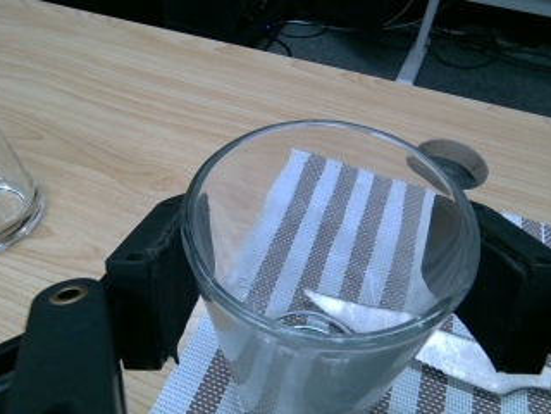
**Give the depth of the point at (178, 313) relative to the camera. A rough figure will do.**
roughly 3 in

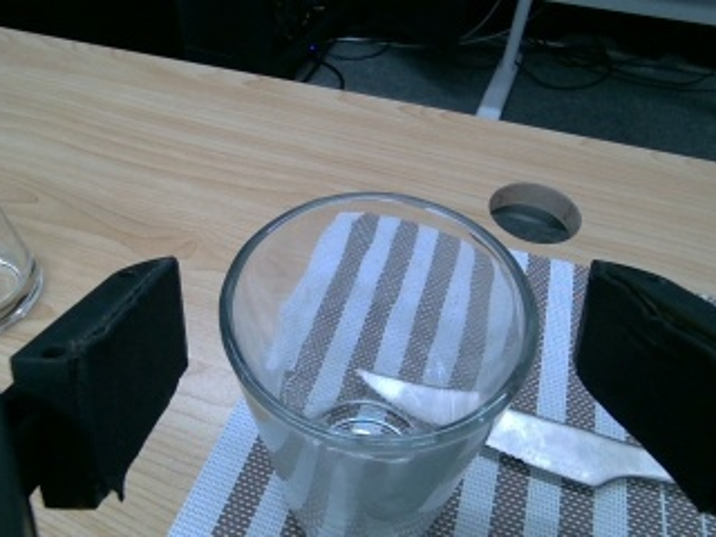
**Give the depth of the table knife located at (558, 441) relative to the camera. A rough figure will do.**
roughly 7 in

